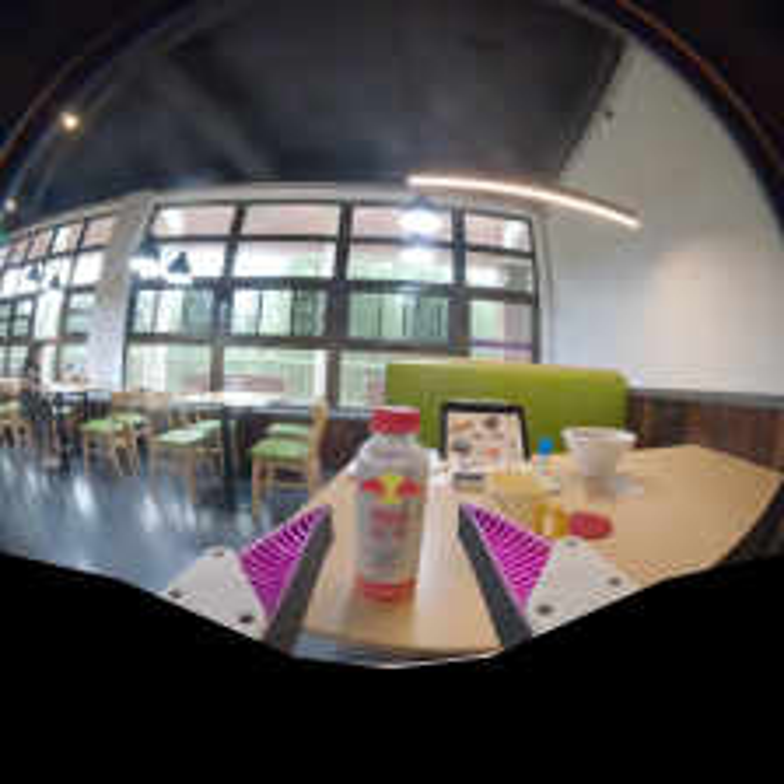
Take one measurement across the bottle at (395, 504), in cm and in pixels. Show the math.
Actual span ~ 6.1 cm
Edges: (355, 504), (425, 504)
Span in pixels = 425 - 355 = 70 px
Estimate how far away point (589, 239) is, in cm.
197.2
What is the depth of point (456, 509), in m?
0.50
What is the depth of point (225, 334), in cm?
303.3
